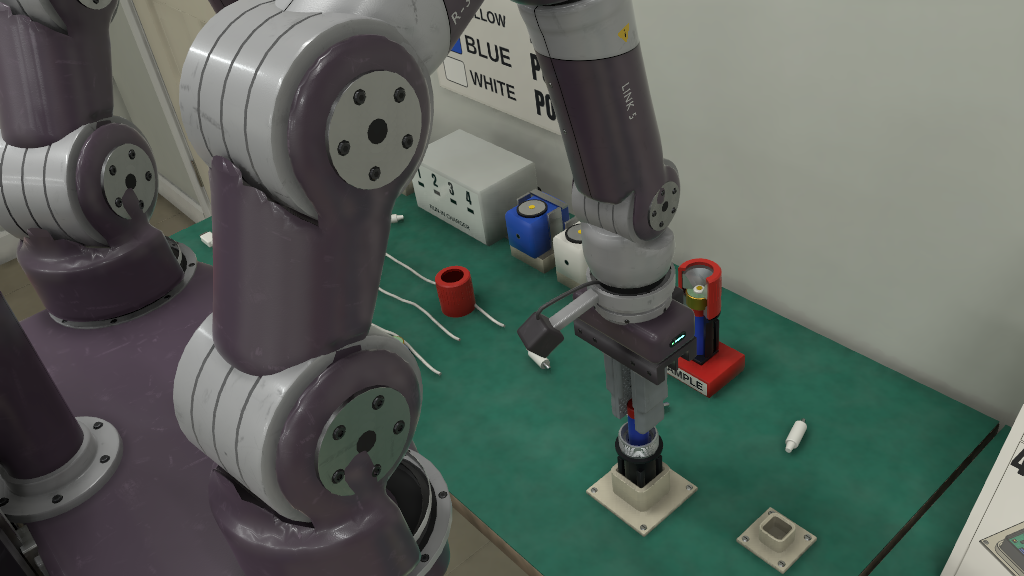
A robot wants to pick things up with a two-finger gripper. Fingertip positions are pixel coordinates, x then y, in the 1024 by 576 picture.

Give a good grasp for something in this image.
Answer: [[429, 313], [489, 286]]

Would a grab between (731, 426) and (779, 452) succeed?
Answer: No

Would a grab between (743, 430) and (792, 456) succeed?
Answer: No

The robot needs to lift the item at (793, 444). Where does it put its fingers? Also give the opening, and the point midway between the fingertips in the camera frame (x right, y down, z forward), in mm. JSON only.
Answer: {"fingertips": [[779, 429], [813, 443]], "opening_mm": 36, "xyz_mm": [282, 147, 895]}

